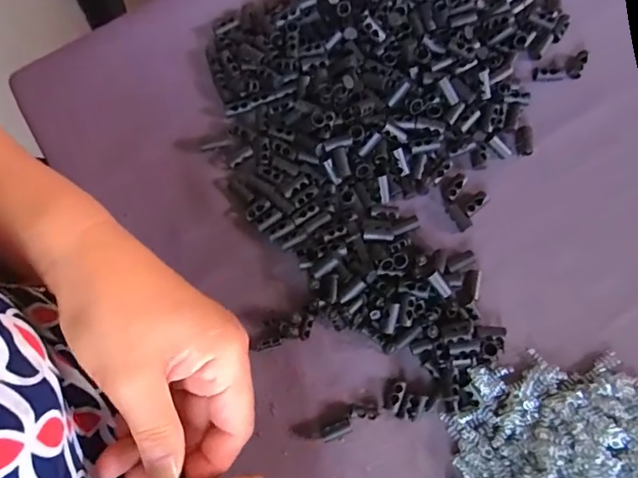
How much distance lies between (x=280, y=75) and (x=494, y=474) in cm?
27.4

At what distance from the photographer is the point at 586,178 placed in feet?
1.045

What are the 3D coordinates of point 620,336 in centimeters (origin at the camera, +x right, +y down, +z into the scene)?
(18.0, 5.8, 29.0)

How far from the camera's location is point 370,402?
286 mm

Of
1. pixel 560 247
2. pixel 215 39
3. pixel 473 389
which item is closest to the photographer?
pixel 473 389

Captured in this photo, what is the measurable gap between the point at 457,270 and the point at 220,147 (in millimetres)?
172

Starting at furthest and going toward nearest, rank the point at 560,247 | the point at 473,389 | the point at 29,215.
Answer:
the point at 560,247 > the point at 473,389 > the point at 29,215

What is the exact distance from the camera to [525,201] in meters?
0.312

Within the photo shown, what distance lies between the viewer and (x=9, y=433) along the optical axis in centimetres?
18.1

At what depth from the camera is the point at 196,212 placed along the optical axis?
0.312 m

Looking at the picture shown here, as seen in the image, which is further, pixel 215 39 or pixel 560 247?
pixel 215 39

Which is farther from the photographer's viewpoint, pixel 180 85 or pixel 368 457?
pixel 180 85

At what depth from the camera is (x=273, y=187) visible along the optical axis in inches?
12.26

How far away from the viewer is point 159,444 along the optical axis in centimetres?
21.8

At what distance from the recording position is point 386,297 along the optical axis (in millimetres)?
286

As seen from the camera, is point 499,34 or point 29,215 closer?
point 29,215

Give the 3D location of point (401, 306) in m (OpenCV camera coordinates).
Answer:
(0.048, 0.039, 0.284)

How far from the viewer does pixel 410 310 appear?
11.19 inches

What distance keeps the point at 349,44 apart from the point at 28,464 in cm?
28.7

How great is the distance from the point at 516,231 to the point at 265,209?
6.26 inches

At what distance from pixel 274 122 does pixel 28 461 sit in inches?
8.91

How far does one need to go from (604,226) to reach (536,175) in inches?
2.09

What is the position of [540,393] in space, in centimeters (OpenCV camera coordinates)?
(12.5, 8.8, 27.5)
